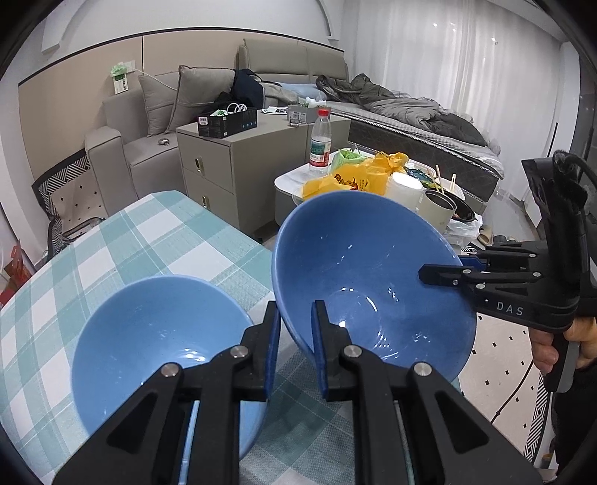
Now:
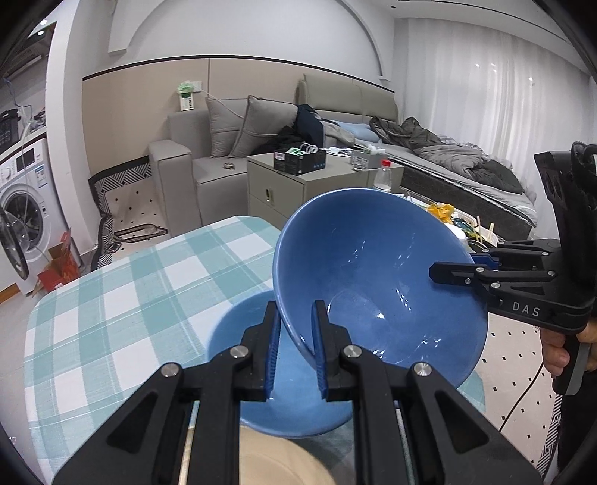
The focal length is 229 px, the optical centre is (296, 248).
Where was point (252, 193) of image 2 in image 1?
[185, 166]
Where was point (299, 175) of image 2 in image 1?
[225, 138]
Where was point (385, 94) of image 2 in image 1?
[334, 53]
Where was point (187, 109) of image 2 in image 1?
[121, 91]
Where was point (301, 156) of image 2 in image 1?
[225, 116]
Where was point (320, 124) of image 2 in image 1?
[260, 86]
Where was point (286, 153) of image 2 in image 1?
[210, 116]
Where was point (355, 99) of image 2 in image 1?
[301, 60]
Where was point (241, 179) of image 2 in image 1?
[174, 153]
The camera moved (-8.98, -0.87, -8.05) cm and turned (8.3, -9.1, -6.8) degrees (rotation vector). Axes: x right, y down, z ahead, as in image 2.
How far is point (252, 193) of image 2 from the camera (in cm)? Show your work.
Match in image 1: (185, 166)
Lens distortion: too large to triangulate
Depth by eye: about 106.4 cm
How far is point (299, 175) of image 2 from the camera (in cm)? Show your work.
Match in image 1: (225, 138)
Lens distortion: too large to triangulate
Depth by eye: about 77.3 cm
